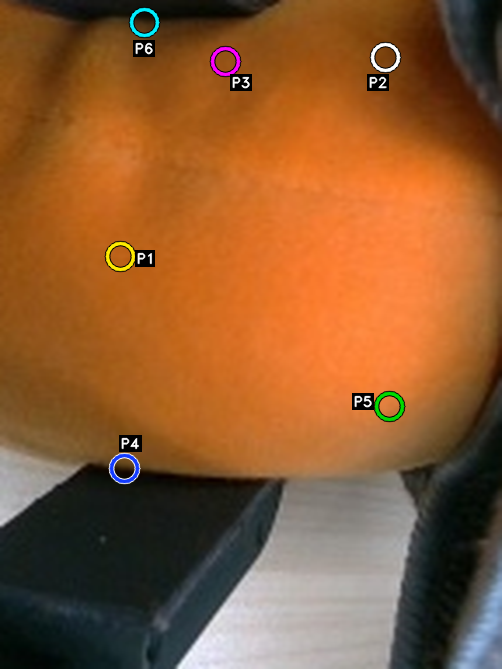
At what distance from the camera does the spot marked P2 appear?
Looks like 8.1 centimeters.

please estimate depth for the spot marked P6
Depth: 8.2 centimeters.

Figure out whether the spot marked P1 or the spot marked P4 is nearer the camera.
The spot marked P1, by the look of it.

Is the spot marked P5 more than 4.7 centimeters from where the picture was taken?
yes

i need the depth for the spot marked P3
It's roughly 7.7 centimeters from the lens.

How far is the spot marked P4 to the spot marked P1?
3.5 centimeters or so.

